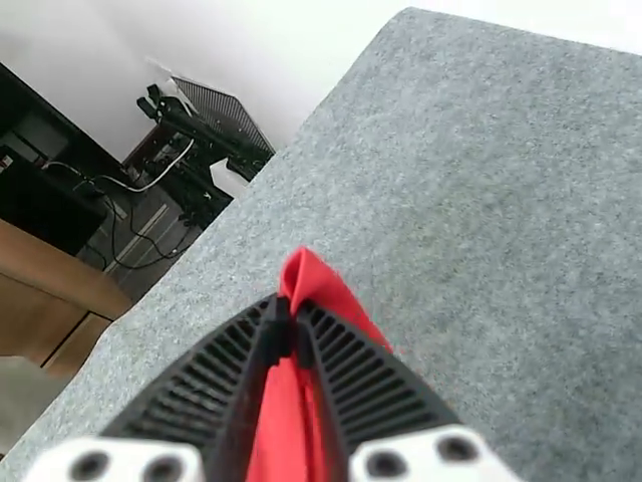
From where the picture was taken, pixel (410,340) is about 11.2 in away.
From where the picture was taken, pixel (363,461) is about 2.9 in away.
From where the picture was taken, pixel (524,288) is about 10.5 in away.
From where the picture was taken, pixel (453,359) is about 10.6 in away.
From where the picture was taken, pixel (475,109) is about 12.7 in away.
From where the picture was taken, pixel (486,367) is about 10.3 in away.
